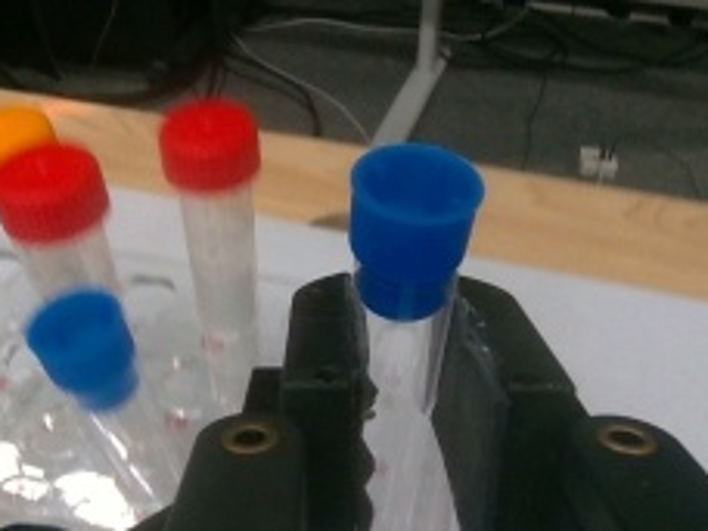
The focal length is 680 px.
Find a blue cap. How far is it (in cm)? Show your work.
Location: (417, 184)
Edge pixels: (417, 144), (417, 318)
Apparent size = 318 - 144 = 174 px
Actual size: about 2.0 cm
Depth = focal length * actual size / apparent size = 680 * 2.0 / 174 = 7.8 cm
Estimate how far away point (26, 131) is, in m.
0.151
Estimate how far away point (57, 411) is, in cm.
15.9
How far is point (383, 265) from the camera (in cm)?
7.3
